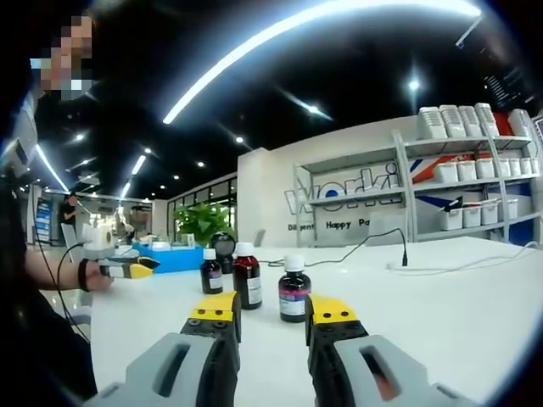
1. So how far away from us is the spot at pixel [150, 194] in this picture (feet)?
19.5 feet
2. Quick one: depth of the spot at pixel [281, 97] (feet)?
7.6 feet
3. Which of the two, the spot at pixel [376, 279] or the spot at pixel [394, 102], is further from the camera?
the spot at pixel [394, 102]
